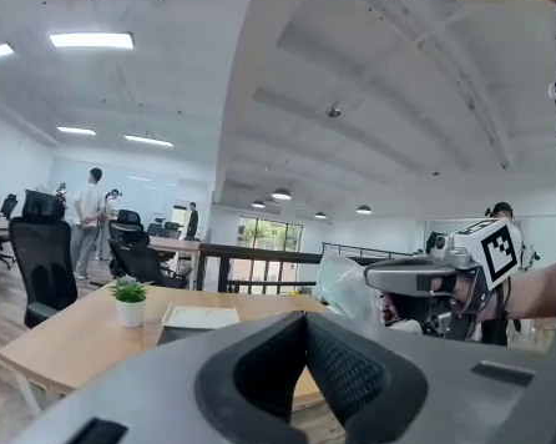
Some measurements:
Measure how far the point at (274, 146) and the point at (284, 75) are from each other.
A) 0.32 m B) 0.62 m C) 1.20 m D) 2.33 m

D)

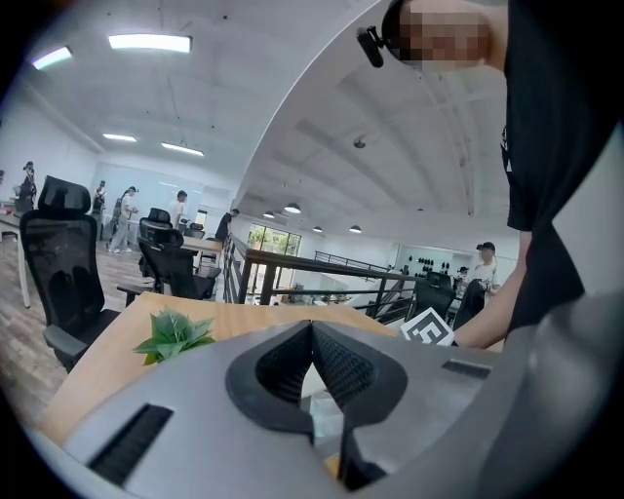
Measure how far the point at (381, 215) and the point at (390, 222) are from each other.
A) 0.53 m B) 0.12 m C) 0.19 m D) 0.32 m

A)

